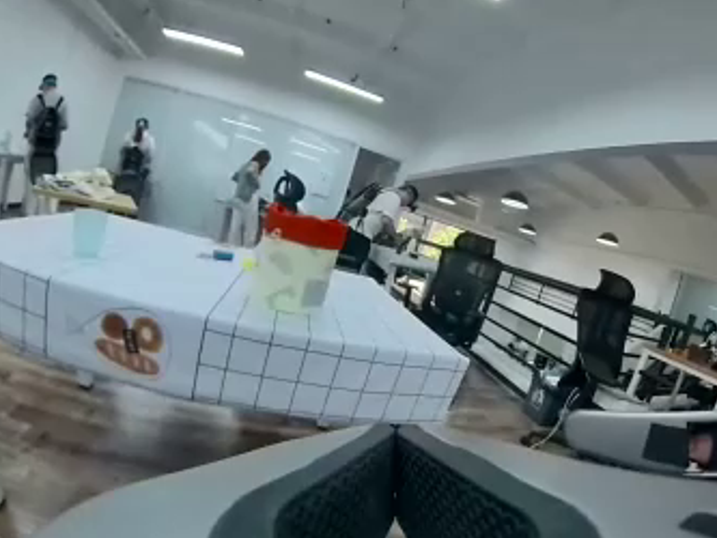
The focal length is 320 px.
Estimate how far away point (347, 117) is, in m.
5.649
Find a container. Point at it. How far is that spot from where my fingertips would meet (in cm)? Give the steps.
Where the fingertips would meet: at (413, 414), depth ≈ 11.0 cm
Container: at (300, 246), depth ≈ 66.3 cm
Ahead = object depth - fingertip depth = 66.3 - 11.0 = 55.3 cm
Right of the fingertips ≈ -19.9 cm
Down from the fingertips ≈ -9.4 cm
Straight-line distance = √(ahead² + right² + down²) = √(55.3² + (-19.9)² + (-9.4)²) = 59.5 cm
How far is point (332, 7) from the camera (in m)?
3.828
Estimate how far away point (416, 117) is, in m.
5.936
